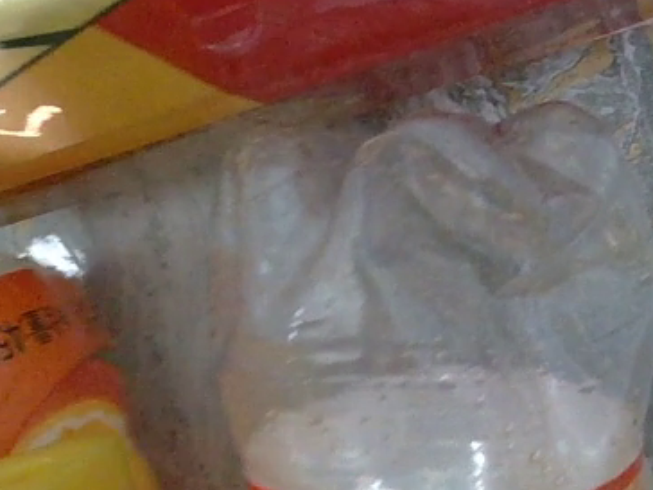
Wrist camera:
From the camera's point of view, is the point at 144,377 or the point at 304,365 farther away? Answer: the point at 144,377
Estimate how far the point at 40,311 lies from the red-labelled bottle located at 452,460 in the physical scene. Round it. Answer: 0.06 metres
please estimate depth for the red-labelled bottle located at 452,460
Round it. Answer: 0.08 metres
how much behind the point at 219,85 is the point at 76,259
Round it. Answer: 0.06 metres
